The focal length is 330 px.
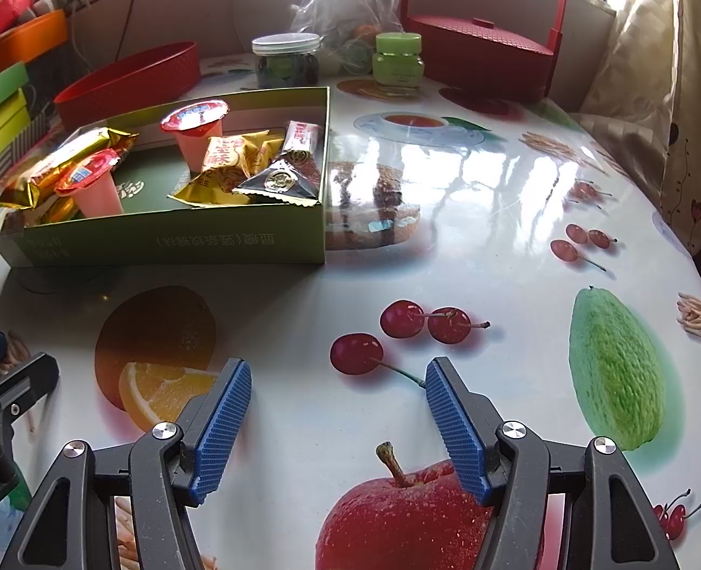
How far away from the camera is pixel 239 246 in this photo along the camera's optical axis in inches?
5.76

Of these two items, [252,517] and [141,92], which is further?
[141,92]

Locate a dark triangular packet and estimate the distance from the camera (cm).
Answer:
(284, 183), 13.7 cm

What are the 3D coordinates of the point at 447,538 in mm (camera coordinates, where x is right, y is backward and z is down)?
(34, -87, 87)

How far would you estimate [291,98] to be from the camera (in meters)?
0.222

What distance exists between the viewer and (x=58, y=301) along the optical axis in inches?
5.41

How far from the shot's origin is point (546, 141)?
26.2 cm

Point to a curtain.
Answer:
(662, 72)

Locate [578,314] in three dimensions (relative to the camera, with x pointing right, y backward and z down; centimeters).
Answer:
(11.8, -14.2, 1.6)

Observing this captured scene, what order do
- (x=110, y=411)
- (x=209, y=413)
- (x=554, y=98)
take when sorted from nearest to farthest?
(x=209, y=413), (x=110, y=411), (x=554, y=98)

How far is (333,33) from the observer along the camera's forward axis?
1.038ft

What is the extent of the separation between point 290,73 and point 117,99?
198mm

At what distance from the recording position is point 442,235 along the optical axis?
172 millimetres

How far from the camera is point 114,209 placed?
16.7 centimetres

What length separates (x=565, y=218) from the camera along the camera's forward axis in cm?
18.8

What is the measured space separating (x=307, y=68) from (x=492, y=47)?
0.214m

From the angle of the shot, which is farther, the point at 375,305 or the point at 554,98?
the point at 554,98

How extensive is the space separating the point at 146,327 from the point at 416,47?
1.104ft

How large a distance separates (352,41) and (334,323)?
35.4 cm
